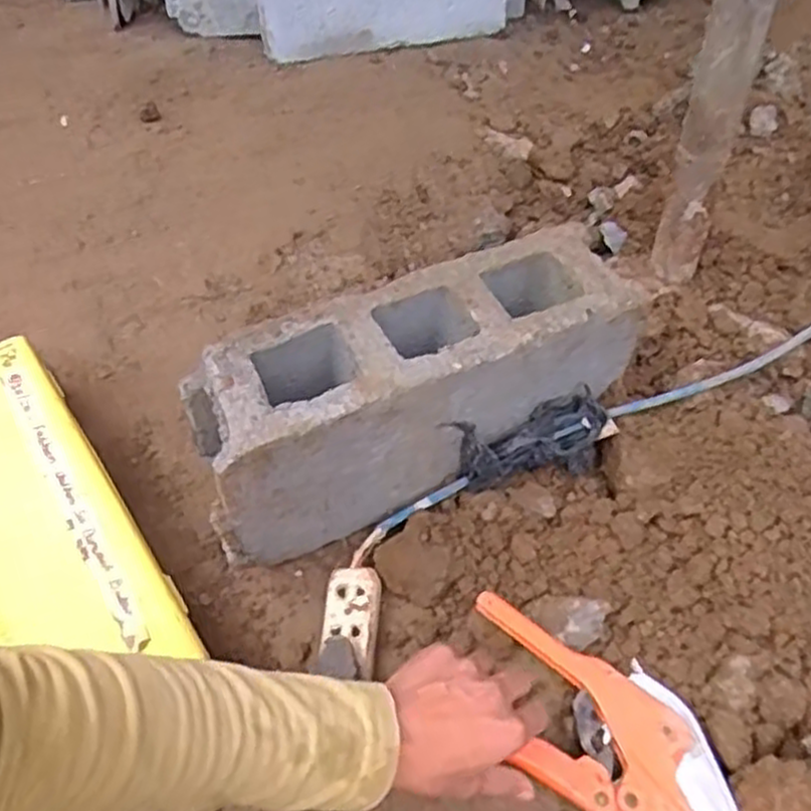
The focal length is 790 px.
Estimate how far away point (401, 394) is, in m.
0.65
